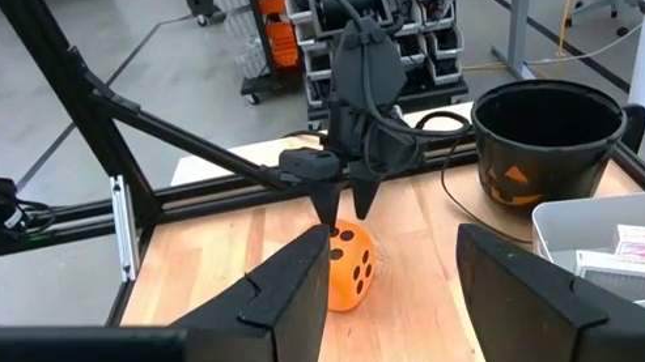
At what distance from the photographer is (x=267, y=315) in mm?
62

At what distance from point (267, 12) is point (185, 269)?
2.238 m

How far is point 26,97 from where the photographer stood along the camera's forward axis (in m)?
3.451

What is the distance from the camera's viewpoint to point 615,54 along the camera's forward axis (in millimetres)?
2454

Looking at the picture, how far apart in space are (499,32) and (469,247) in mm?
3362

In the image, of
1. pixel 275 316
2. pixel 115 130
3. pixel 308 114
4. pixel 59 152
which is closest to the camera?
pixel 275 316

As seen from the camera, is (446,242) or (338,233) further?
(446,242)

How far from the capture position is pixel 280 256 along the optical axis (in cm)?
8.4

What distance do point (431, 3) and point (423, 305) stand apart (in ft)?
6.309

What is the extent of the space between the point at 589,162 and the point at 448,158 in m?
0.221

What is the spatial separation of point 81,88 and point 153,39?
413.0cm

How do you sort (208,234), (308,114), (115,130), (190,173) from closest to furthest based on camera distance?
1. (115,130)
2. (208,234)
3. (190,173)
4. (308,114)

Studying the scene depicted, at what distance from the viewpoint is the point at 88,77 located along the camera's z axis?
544mm

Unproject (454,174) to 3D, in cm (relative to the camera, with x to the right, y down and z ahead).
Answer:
(20.7, -1.0, 64.6)

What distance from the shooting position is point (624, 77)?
7.373 feet

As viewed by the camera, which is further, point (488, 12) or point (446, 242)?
point (488, 12)

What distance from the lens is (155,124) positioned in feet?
1.921

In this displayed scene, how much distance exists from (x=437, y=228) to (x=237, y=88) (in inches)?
102.71

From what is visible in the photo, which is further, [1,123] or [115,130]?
[1,123]

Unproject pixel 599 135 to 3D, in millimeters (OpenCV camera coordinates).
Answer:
(353, -58, 509)

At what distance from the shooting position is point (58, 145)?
2.724 meters

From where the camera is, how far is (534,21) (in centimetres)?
302.5

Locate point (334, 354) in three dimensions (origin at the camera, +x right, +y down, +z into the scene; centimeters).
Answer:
(1.4, 18.9, 46.3)
